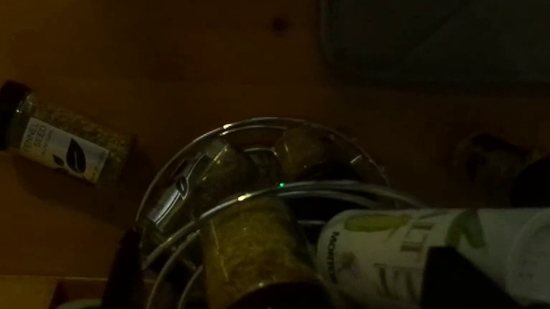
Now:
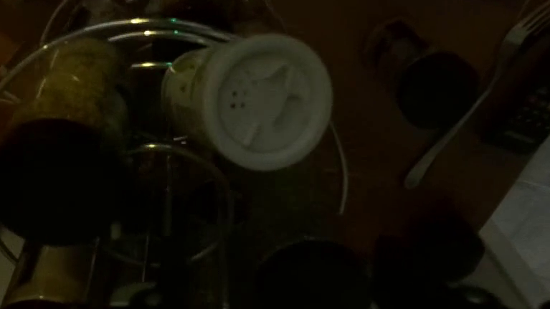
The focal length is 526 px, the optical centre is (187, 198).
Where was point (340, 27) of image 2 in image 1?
[421, 150]
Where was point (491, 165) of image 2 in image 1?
out of view
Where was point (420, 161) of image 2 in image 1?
hidden
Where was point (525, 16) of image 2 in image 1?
out of view
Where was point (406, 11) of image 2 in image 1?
[485, 122]
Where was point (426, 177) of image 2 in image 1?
out of view
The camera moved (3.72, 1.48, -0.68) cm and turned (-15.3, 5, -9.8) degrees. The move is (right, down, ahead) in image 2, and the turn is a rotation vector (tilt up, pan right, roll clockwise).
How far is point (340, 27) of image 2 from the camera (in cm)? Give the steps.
In image 1: (421, 150)
Lens distortion: small
Corrected for the turn = (421, 150) rotated by (15.3, -5, 9.8) degrees = (395, 45)
Parallax in x = 395 - 340 = 55 px
Pixels from centre = 395 - 187 = 208 px
Depth = (focal length × move right - pixels from centre × move ahead) / parallax = (526 × 3.72 - 208 × (-0.68)) / 55 = (1956.72 - (-141.44)) / 55 = 2098.16 / 55 = 38.1 cm
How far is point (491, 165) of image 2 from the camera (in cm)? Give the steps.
In image 1: out of view, so can't triangulate
Estimated depth ≈ 45.3 cm
